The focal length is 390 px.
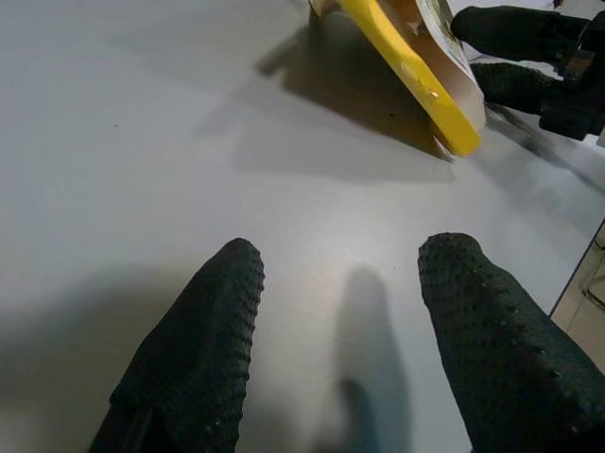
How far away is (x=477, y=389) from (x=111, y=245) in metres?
0.097

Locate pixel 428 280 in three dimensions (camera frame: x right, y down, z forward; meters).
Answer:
(0.029, 0.013, 0.092)

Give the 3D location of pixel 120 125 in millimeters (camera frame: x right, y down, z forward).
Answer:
(-66, -35, 135)

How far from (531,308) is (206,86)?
146mm

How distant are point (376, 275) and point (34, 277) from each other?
98 mm

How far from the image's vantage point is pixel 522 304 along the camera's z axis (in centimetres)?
6.5

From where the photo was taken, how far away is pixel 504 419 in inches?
2.36

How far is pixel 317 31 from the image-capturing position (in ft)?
0.741

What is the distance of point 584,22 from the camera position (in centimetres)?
19.6

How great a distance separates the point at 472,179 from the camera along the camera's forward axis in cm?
18.7

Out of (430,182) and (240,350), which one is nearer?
(240,350)

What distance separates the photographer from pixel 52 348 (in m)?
0.089

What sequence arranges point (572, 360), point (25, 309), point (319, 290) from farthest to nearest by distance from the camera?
point (319, 290) → point (25, 309) → point (572, 360)

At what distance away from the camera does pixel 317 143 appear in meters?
0.164

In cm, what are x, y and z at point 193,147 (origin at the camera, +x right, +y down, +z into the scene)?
(-4.1, -2.8, 14.0)

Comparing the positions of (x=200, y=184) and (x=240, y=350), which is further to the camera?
(x=200, y=184)

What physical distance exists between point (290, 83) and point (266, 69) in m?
0.014

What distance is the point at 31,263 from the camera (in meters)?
0.099

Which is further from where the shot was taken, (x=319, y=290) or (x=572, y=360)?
(x=319, y=290)

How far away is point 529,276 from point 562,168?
4.08 inches

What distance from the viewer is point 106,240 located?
109mm

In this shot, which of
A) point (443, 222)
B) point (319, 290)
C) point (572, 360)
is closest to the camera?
point (572, 360)
